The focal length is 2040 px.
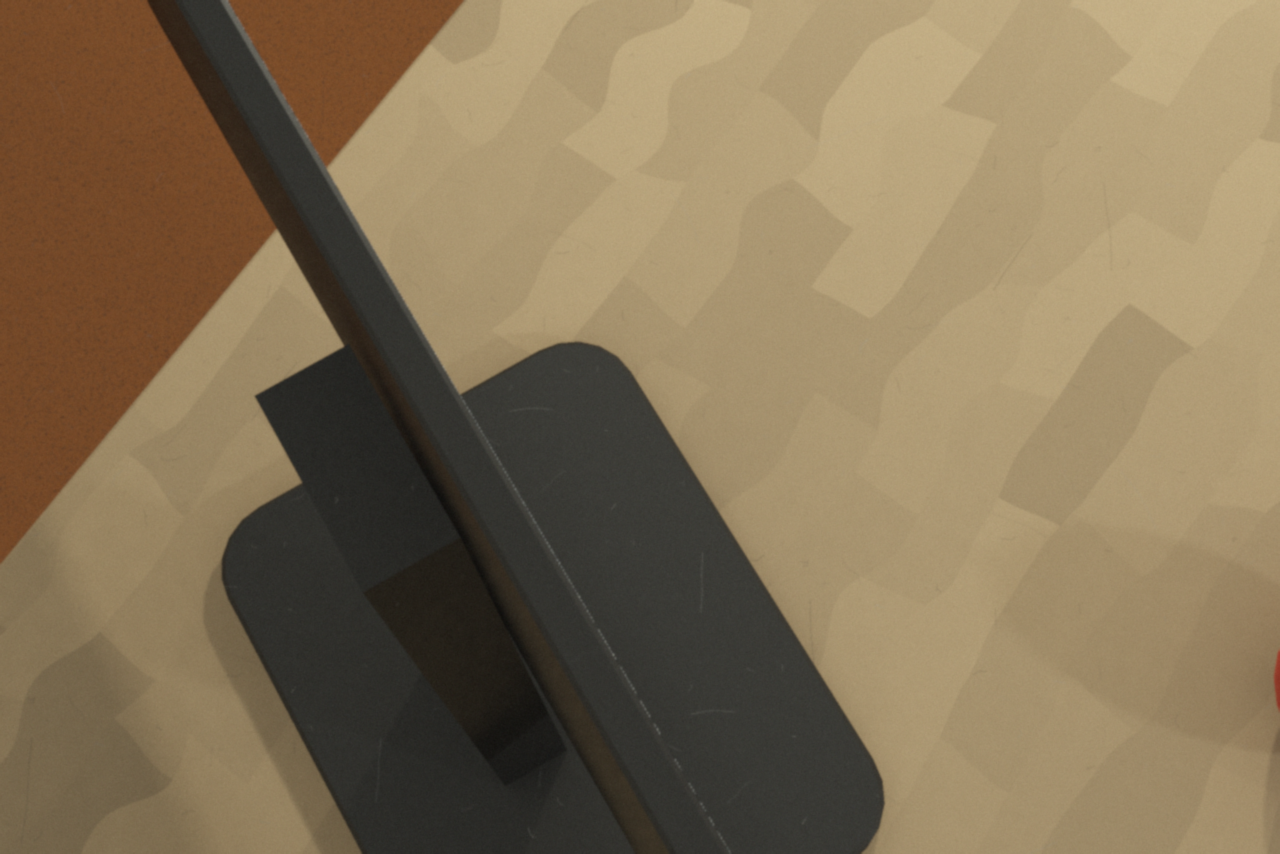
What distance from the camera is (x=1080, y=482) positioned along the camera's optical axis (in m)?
0.75

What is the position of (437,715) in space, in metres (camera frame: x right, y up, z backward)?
(-0.072, -0.102, -0.721)

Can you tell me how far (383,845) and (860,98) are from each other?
1.116 feet

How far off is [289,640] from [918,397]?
24.8 centimetres

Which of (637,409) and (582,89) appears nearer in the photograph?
(637,409)

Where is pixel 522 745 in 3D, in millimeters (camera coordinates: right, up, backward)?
(-39, -105, -671)

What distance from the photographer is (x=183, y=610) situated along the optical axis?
749 mm

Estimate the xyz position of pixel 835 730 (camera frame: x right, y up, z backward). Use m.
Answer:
(0.068, -0.106, -0.711)

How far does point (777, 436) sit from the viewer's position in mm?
758

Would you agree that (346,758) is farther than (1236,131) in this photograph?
No

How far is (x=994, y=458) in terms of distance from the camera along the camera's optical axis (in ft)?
2.46

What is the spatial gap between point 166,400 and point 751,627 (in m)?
0.24

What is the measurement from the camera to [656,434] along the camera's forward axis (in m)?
0.75

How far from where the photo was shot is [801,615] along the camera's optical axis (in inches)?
28.96

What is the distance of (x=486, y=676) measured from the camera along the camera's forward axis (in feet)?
1.88

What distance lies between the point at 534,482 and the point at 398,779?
11.8cm

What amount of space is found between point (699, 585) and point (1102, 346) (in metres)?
0.18

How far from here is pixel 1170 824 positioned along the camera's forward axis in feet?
2.31

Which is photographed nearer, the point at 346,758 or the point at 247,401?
the point at 346,758

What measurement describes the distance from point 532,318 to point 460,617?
282mm

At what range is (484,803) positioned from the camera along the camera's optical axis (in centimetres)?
71.0
